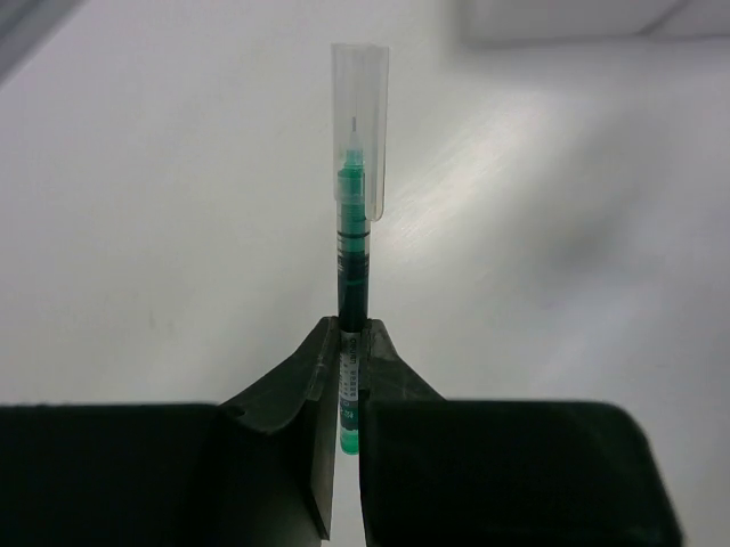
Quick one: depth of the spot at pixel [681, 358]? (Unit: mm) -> It's 363 mm away.
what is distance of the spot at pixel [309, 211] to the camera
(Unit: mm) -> That's 358 mm.
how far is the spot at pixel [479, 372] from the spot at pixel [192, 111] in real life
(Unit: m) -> About 0.313 m apart.
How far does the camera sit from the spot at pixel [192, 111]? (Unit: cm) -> 35.6 cm from the camera.
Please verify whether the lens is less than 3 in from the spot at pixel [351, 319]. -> Nope
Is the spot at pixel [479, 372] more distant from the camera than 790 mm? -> Nope
